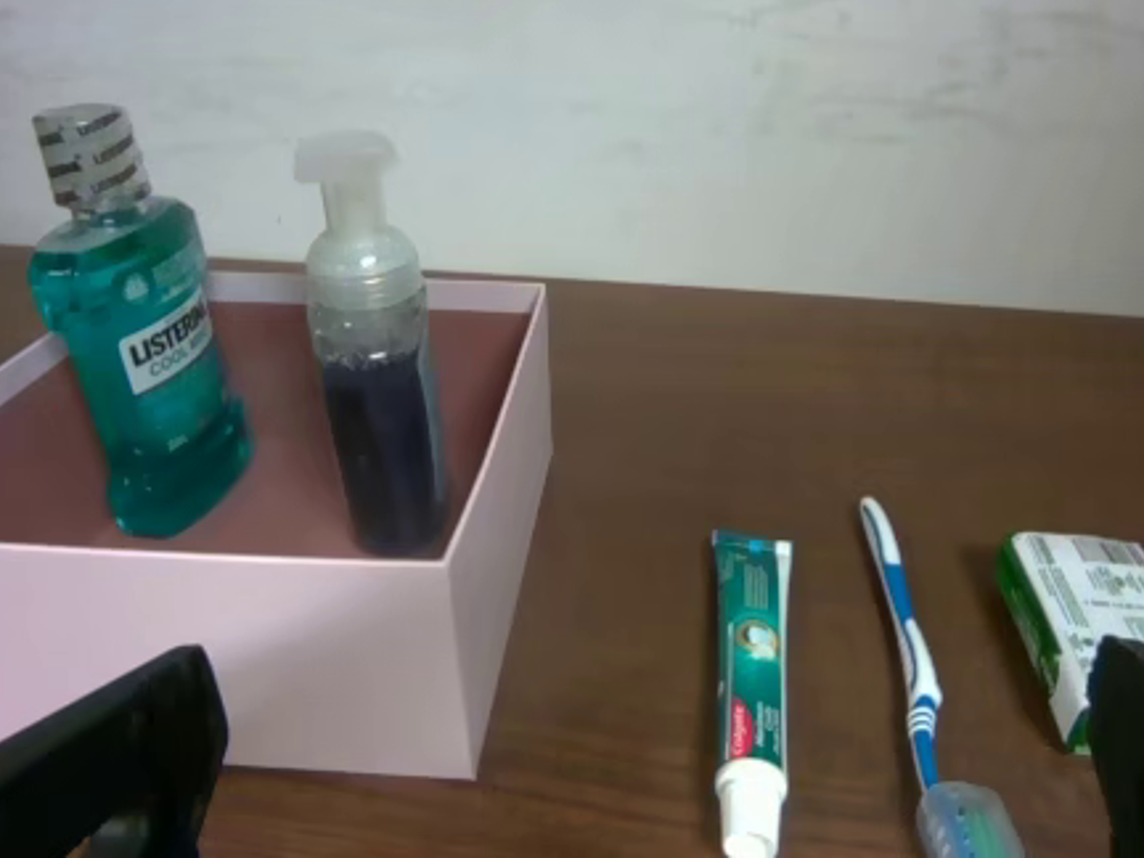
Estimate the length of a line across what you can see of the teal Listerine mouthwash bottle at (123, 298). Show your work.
True span ~ 17.6 cm
Endpoints: (76, 106), (181, 527)
Span in pixels = sqrt((181 - 76)**2 + (527 - 106)**2) = 434 px
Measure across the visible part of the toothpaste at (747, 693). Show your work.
True span ~ 2.2 cm
Endpoints: (718, 693), (785, 693)
Span in pixels = 785 - 718 = 67 px
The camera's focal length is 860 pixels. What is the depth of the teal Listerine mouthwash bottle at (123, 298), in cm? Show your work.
Distance = focal length * true span / span in pixels = 860 * 17.6 / 434 = 34.9 cm
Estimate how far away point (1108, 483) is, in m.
0.43
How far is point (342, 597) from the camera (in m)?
0.24
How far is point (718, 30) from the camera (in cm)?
54.5
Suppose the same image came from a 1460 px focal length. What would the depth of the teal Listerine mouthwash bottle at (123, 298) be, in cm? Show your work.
Distance = focal length * true span / span in pixels = 1460 * 17.6 / 434 = 59.2 cm
